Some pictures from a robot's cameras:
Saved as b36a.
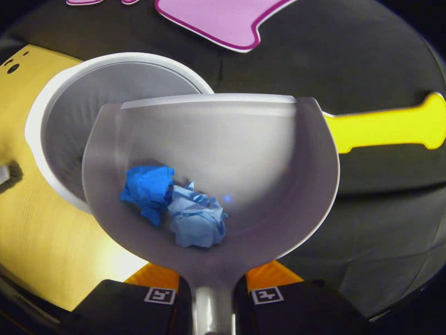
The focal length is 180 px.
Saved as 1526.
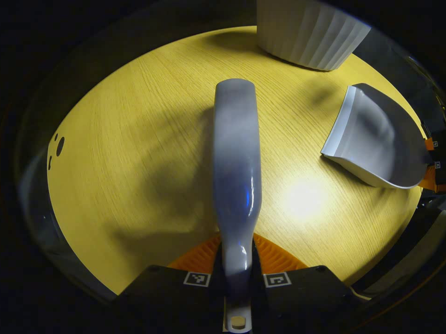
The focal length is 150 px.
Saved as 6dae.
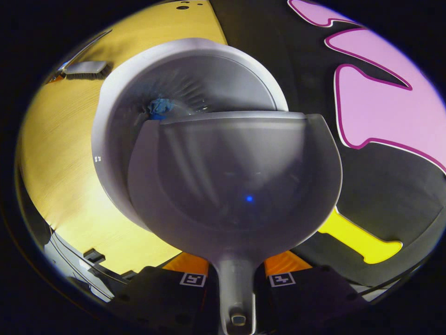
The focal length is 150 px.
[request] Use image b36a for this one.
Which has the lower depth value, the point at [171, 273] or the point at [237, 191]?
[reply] The point at [171, 273].
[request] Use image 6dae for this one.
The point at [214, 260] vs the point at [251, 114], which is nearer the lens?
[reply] The point at [214, 260].
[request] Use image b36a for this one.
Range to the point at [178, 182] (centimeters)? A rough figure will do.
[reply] 15 cm.
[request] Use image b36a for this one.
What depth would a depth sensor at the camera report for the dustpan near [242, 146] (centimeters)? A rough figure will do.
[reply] 15 cm.
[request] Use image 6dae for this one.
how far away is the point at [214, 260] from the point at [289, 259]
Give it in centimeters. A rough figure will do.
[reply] 5 cm.
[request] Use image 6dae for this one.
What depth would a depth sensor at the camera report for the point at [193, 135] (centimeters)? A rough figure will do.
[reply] 15 cm.
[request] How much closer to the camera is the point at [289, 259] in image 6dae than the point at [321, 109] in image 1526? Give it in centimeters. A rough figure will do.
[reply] 8 cm.
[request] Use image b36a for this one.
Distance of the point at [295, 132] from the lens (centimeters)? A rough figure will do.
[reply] 15 cm.
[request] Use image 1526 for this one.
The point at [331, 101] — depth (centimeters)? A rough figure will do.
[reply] 16 cm.
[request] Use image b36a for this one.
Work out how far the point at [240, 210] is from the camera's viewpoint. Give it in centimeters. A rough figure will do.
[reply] 15 cm.
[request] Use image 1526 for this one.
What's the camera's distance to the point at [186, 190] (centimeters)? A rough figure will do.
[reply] 15 cm.
